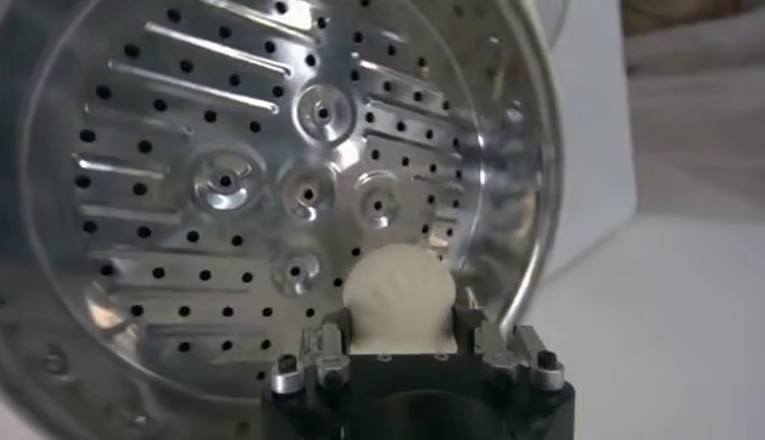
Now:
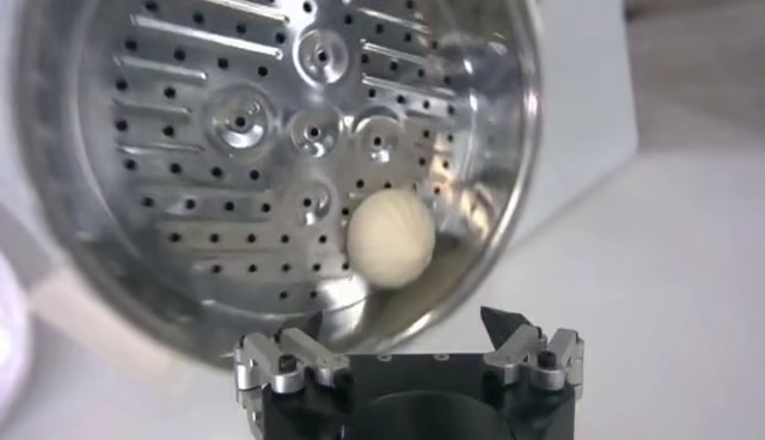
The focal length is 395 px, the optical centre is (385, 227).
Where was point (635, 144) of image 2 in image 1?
[633, 209]
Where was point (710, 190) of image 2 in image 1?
[711, 261]
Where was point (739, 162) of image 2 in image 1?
[737, 232]
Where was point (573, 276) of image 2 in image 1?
[575, 348]
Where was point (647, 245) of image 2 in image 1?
[651, 318]
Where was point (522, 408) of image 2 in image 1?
on the gripper
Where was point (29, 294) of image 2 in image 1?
out of view
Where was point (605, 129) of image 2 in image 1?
[603, 195]
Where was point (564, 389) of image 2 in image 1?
on the gripper
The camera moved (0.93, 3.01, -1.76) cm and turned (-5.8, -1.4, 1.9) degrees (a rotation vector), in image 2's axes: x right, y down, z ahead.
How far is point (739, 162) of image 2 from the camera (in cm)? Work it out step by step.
In image 1: (737, 232)
Lens distortion: small
Without the rotation = (737, 232) rotated by (5.8, 1.4, -1.9) degrees = (756, 179)
Disparity in x = 756 - 739 = 17 px
Pixels from centre = 756 - 385 = 371 px
Depth = (focal length × move right - pixels from centre × move ahead) / disparity = (395 × 0.93 - 371 × (-1.76)) / 17 = (367.35 - (-652.96)) / 17 = 1020.31 / 17 = 60.0 cm
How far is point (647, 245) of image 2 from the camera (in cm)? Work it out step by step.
In image 1: (651, 318)
Lens distortion: small
Without the rotation = (651, 318) rotated by (5.8, 1.4, -1.9) degrees = (663, 269)
Disparity in y = 269 - 245 = 24 px
Pixels from centre = 269 - 227 = 42 px
Depth = (focal length × move down - pixels from centre × move ahead) / disparity = (395 × 3.01 - 42 × (-1.76)) / 24 = (1188.95 - (-73.92)) / 24 = 1262.87 / 24 = 52.6 cm
